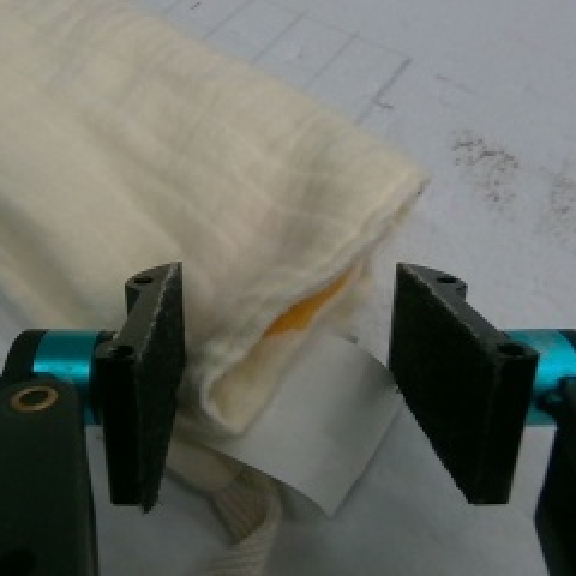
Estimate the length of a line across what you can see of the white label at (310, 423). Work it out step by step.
Actual span: about 2.9 cm
Edge pixels: (276, 478), (358, 346)
Apparent span = sqrt((358 - 276)^2 + (478 - 346)^2) = 155 px
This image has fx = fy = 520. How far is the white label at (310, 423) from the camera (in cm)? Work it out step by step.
Depth = focal length * actual span / apparent span = 520 * 2.9 / 155 = 9.7 cm
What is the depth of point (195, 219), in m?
0.11
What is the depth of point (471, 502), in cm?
6.8
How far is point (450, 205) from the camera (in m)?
0.13
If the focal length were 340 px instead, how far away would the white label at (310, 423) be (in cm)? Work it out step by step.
Depth = focal length * actual span / apparent span = 340 * 2.9 / 155 = 6.4 cm
